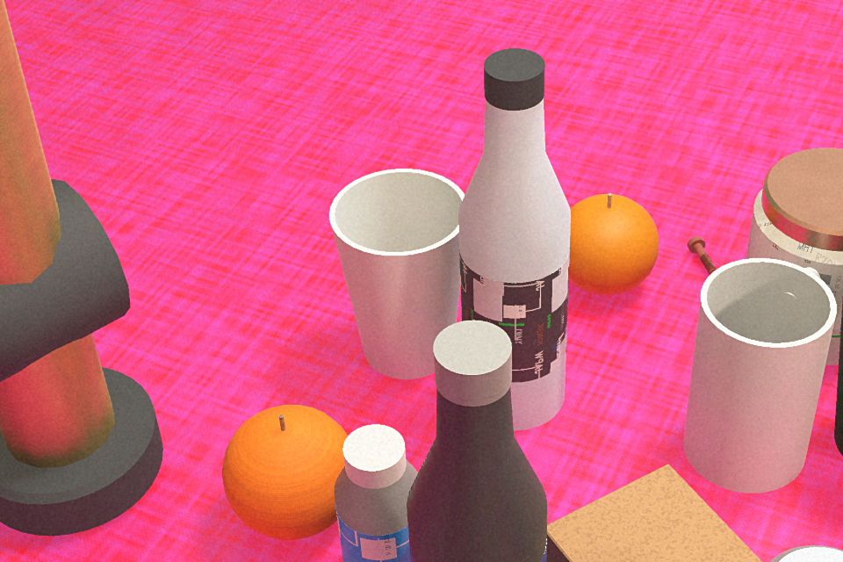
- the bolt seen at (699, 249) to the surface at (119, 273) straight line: 39.6 cm
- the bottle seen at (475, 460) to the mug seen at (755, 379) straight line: 21.8 cm
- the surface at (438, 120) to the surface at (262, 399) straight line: 30.7 cm
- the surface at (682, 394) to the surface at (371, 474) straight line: 24.2 cm
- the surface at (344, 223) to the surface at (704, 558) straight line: 29.8 cm
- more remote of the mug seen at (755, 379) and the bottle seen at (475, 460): the mug
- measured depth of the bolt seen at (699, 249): 90.0 cm
